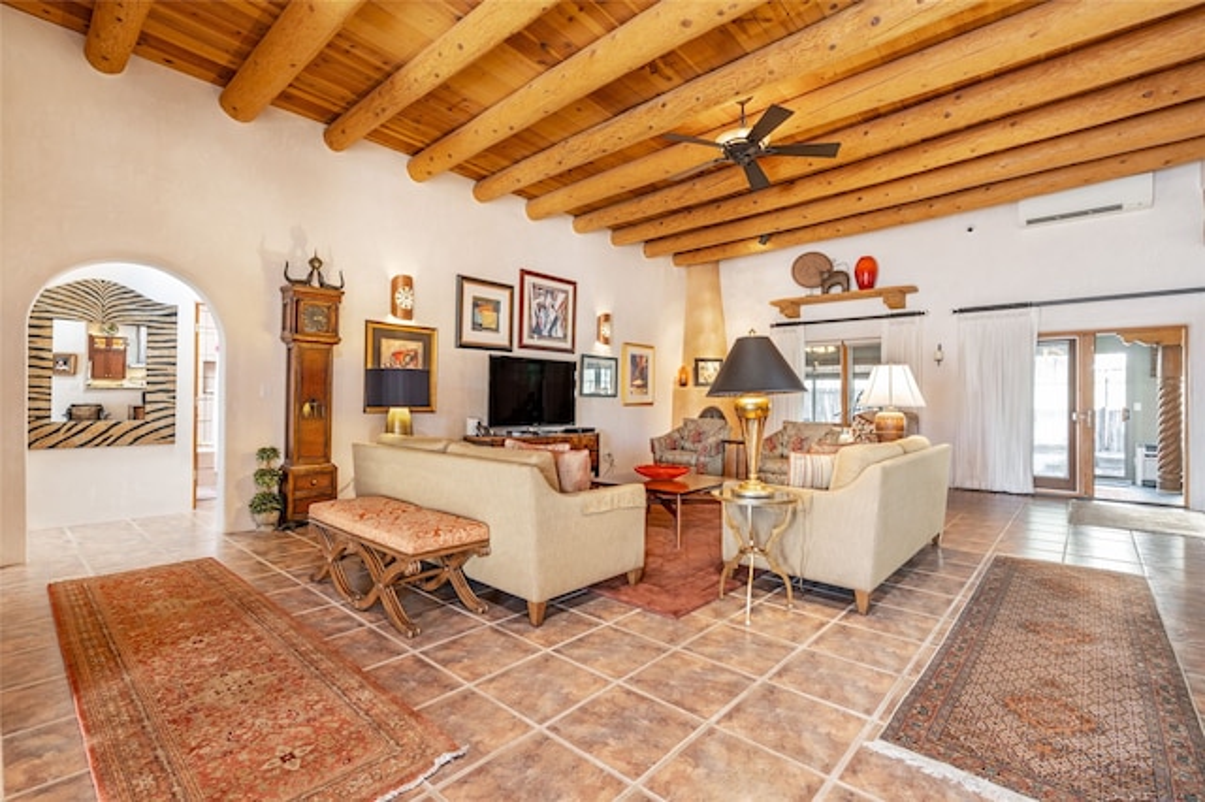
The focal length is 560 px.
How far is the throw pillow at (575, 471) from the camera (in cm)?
306.8
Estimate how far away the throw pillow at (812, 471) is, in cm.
330.3
